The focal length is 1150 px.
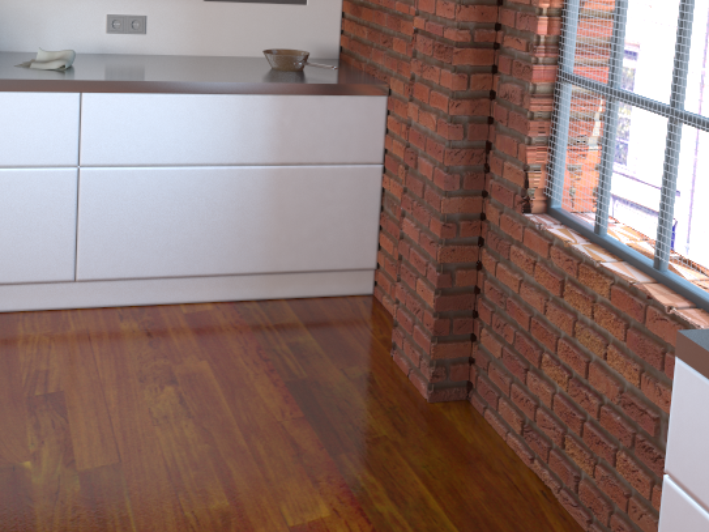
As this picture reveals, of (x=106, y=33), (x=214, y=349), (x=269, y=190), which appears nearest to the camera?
(x=214, y=349)

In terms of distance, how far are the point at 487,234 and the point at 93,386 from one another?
1333 mm

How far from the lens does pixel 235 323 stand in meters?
4.36

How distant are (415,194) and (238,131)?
2.87ft

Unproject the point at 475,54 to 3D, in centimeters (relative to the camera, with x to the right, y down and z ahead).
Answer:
(37, -64, 347)

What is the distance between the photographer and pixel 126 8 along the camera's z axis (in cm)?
479

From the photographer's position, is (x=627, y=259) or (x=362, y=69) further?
(x=362, y=69)

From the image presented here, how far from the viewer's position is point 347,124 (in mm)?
4475

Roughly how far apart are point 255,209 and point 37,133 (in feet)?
2.83

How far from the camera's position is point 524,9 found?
330 centimetres

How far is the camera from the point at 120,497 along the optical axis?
10.3 ft

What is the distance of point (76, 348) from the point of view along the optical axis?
4.06m

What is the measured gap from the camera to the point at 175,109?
4.26 metres

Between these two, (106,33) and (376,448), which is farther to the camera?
(106,33)

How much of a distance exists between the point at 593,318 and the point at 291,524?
3.03 feet

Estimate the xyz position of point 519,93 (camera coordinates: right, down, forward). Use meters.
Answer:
(0.48, -0.50, 3.34)

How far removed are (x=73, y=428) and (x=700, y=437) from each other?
6.81ft

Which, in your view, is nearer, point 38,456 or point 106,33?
point 38,456

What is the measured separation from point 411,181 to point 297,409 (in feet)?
2.70

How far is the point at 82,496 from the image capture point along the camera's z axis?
3.14 meters

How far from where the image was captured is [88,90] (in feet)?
13.6

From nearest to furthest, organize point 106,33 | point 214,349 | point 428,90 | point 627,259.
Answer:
point 627,259
point 428,90
point 214,349
point 106,33

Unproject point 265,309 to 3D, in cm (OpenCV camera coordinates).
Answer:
(-34, 16, 452)
